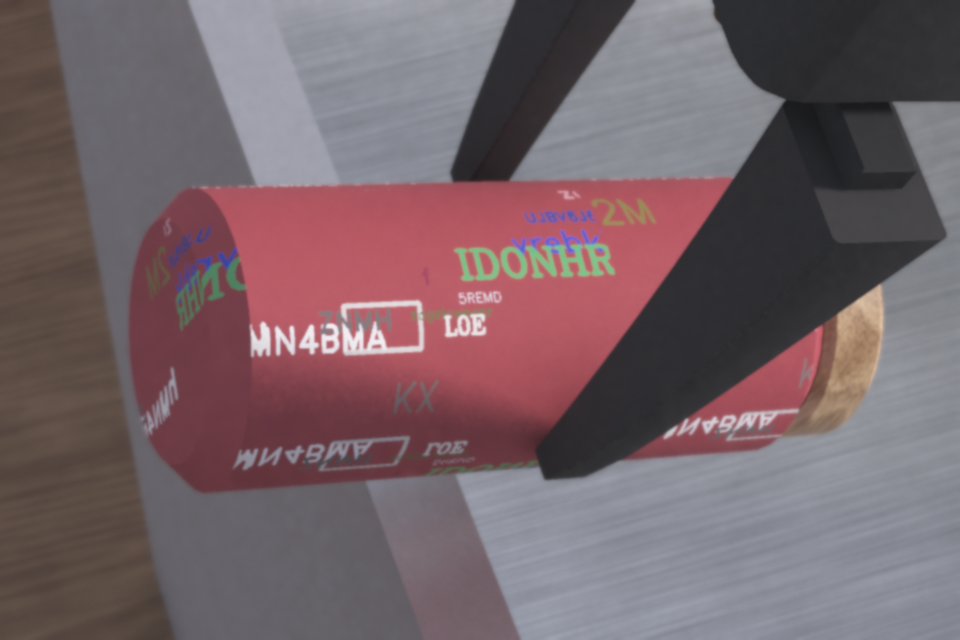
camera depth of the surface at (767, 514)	28.4 inches.
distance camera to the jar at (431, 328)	18.9 inches.
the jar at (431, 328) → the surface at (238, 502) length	16.6 inches.
